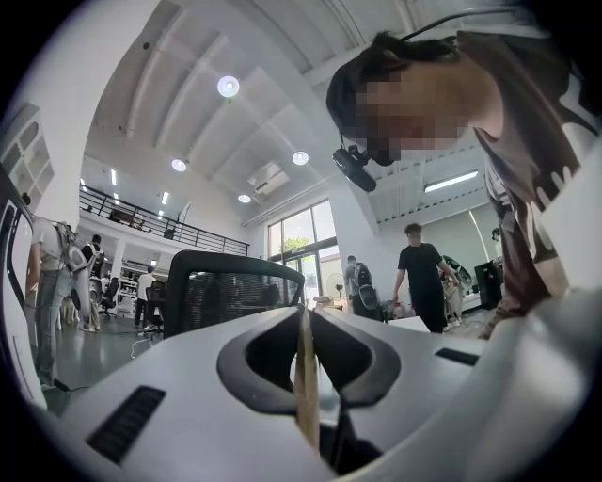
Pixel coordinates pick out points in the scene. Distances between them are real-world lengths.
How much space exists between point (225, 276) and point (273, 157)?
19.253 ft

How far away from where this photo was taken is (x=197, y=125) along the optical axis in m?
3.444

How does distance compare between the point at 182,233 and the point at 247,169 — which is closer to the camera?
the point at 182,233

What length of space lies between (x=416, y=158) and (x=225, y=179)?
694.1 centimetres

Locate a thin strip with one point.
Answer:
[303,405]

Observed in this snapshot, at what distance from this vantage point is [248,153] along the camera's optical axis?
487.1cm

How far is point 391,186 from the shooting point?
7.117 feet

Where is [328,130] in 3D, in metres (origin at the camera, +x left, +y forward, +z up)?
(-0.259, 1.230, 1.119)

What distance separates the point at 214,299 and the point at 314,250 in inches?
199.29

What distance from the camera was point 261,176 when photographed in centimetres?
495.7

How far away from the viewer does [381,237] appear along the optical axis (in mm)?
3854

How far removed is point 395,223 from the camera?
12.164ft

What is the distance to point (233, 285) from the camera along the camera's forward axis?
1.000 feet

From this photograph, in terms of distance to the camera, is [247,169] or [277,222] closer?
[247,169]

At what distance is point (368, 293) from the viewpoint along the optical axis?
2310mm

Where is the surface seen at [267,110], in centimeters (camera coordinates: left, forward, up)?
(107.6, 335.0, 390.9)

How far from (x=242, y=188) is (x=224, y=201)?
1.118m

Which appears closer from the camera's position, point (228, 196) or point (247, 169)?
point (247, 169)
